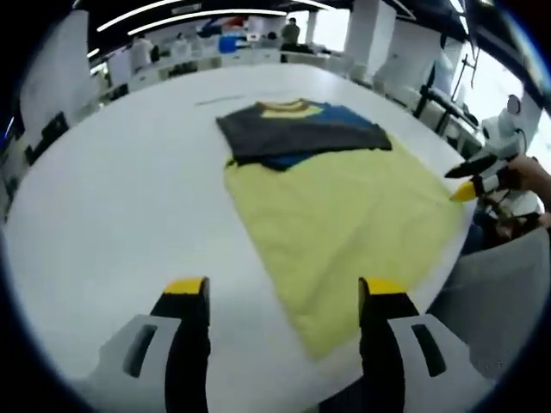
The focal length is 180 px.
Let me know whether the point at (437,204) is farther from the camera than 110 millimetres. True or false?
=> True
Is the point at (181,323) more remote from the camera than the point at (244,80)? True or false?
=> False
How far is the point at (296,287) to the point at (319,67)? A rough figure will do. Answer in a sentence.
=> I get 2997 millimetres.
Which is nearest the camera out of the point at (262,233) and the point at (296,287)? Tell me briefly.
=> Going with the point at (296,287).
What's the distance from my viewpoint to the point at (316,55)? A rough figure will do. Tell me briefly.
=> 2028 millimetres.
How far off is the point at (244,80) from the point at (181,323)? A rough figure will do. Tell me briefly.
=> Estimated: 707 millimetres.
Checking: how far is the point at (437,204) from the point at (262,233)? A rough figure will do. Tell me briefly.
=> 288 millimetres or so.
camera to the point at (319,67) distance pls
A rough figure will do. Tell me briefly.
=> Estimated at 2184 millimetres.
